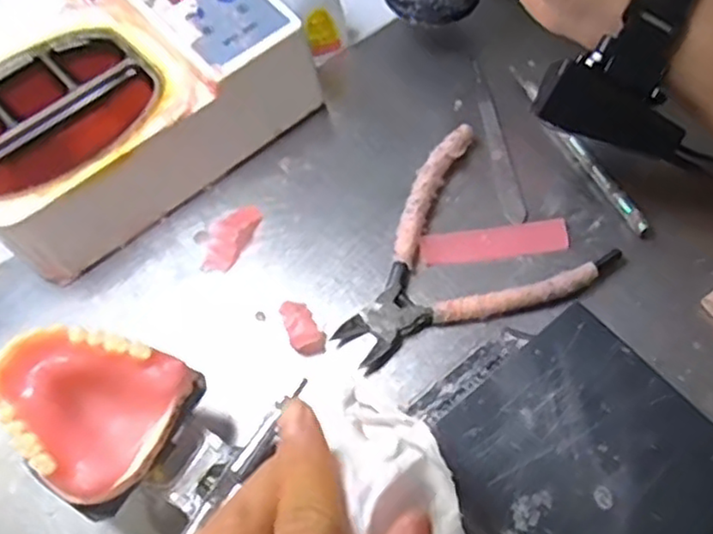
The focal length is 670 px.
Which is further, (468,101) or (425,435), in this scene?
(468,101)

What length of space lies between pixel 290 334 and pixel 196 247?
8.1 cm

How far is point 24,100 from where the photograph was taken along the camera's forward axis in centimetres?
39.7

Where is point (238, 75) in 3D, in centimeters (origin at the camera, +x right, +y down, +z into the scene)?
(-5.8, -9.8, 38.0)

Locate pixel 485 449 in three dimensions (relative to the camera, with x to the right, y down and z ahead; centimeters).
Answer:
(4.5, 6.3, 22.3)

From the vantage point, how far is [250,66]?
383 millimetres

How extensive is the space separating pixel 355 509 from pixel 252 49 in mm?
268

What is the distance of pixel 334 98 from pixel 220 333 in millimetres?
173

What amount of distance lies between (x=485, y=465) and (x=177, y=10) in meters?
0.30

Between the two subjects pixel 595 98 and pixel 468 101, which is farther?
pixel 468 101

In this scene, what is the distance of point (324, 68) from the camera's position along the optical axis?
18.07 inches

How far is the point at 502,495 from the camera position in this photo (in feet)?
0.70

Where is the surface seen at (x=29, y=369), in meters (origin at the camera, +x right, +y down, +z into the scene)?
(-0.124, 0.042, 0.281)

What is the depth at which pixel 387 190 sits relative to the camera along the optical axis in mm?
395

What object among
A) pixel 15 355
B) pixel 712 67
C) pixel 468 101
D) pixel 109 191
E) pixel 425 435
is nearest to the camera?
pixel 425 435

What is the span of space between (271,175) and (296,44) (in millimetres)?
73

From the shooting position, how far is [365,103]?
439 millimetres

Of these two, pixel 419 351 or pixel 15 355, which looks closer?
pixel 15 355

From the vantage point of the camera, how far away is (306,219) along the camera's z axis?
0.39 m

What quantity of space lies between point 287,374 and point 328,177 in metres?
0.13

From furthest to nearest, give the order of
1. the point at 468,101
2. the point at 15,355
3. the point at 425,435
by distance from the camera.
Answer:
the point at 468,101 > the point at 15,355 > the point at 425,435

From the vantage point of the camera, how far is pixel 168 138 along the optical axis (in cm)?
37.2

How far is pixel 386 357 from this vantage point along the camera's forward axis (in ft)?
1.10
